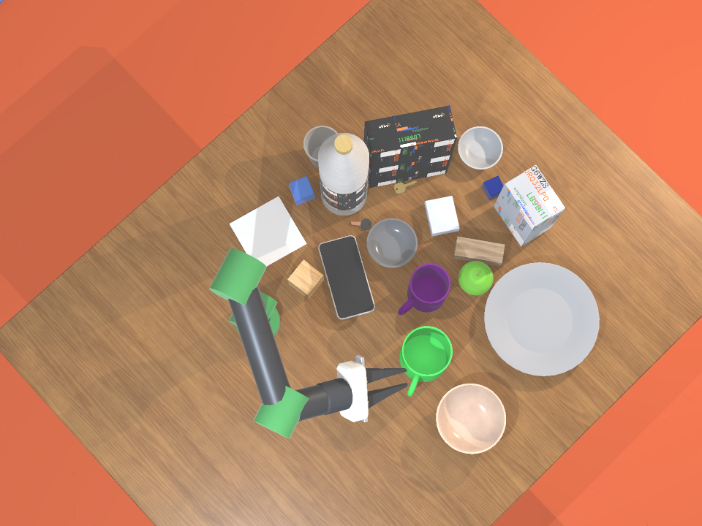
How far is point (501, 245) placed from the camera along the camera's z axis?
2.155 meters

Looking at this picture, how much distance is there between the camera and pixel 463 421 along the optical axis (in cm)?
211.4

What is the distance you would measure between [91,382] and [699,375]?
1497 millimetres

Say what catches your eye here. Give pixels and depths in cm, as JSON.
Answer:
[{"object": "box", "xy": [409, 145], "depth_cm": 199.6}, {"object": "key", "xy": [402, 187], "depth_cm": 220.5}]

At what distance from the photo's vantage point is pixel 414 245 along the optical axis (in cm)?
216.4

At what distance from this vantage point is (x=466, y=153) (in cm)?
221.7

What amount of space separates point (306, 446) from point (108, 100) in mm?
1258

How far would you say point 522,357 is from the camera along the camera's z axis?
6.992 ft

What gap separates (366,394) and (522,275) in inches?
18.95

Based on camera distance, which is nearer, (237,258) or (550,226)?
(237,258)

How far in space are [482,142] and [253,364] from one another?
73.8 cm

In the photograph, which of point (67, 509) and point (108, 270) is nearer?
point (108, 270)

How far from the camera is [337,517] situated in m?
2.082

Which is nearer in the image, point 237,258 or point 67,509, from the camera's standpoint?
point 237,258

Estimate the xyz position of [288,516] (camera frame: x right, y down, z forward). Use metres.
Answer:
(-0.112, 0.457, 2.082)

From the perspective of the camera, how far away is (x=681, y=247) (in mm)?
2186

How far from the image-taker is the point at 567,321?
2.153 meters

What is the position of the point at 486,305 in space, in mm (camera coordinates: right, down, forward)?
(250, 78, 2140)
